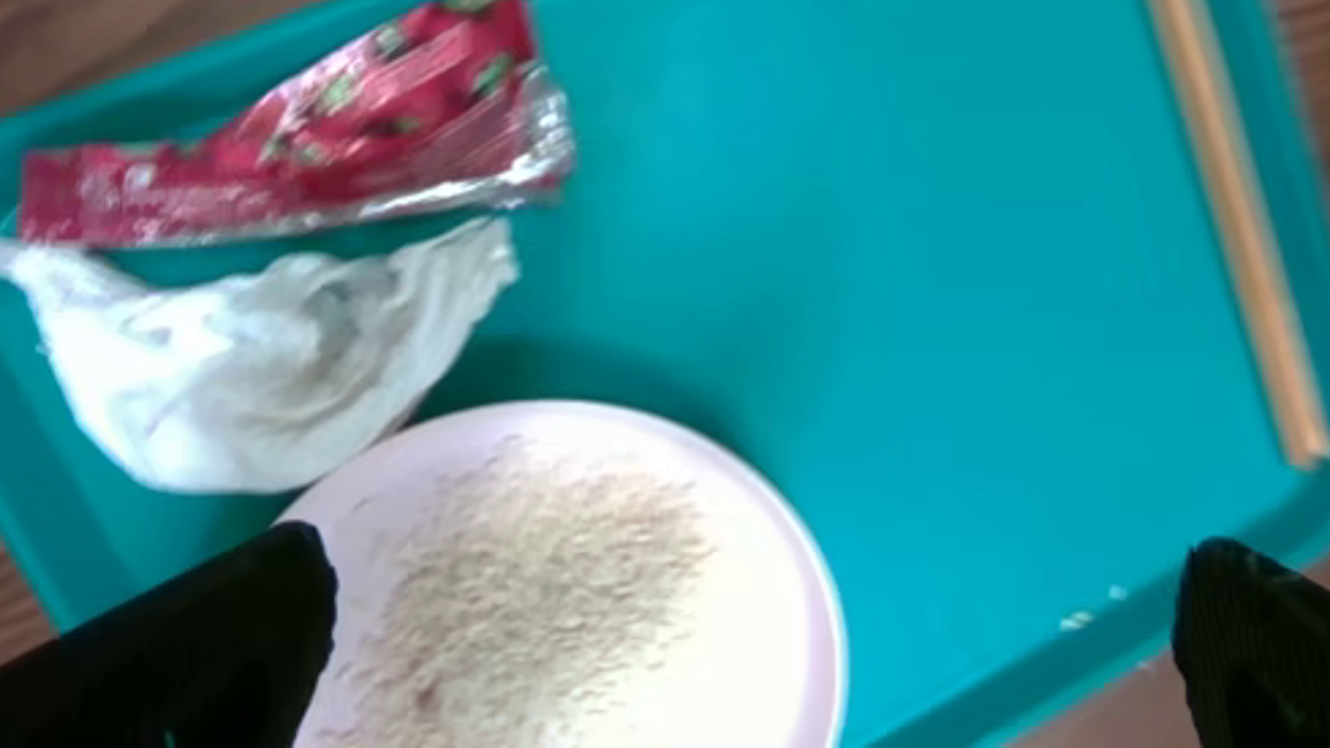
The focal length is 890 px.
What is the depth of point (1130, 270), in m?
0.318
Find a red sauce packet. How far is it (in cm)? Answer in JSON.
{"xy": [414, 126], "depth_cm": 24.1}
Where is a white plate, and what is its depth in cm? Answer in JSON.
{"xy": [360, 504], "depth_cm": 24.7}
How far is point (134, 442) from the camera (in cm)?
22.6
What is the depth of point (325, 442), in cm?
23.3
